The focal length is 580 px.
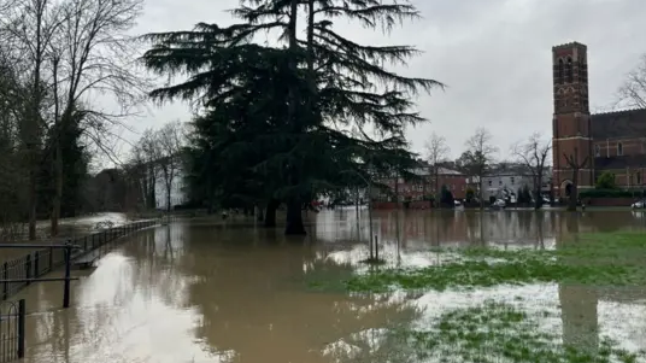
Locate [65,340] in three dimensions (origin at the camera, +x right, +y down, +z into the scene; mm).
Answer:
(-3704, 2289, 8526)

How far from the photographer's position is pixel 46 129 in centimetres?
2028

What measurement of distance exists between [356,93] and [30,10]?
16167 millimetres

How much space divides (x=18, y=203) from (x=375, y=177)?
1576 cm

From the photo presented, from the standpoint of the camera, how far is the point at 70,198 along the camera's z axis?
55807 mm

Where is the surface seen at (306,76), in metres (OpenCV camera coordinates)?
(-0.70, -4.54, 25.03)

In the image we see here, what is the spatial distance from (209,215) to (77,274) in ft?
169

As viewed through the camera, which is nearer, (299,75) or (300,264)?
(300,264)

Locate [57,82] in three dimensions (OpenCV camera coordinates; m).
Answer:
(-11.22, -4.18, 24.75)

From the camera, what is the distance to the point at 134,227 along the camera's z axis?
123ft

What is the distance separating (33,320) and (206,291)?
3.76 m

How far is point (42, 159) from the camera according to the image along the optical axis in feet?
85.2

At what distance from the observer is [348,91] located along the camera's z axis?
26.6 m

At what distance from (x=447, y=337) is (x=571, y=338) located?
1642 mm

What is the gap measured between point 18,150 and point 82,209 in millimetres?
52871

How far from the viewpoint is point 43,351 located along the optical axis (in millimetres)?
7869

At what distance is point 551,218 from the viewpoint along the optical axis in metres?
45.1

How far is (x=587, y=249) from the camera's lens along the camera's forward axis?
19460 millimetres

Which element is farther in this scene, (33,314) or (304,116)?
(304,116)

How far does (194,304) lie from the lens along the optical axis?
11.3 metres

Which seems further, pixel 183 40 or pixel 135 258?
pixel 183 40

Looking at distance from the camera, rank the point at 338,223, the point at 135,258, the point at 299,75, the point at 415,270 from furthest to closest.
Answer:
the point at 338,223 > the point at 299,75 > the point at 135,258 > the point at 415,270

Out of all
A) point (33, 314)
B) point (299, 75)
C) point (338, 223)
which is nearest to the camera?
point (33, 314)
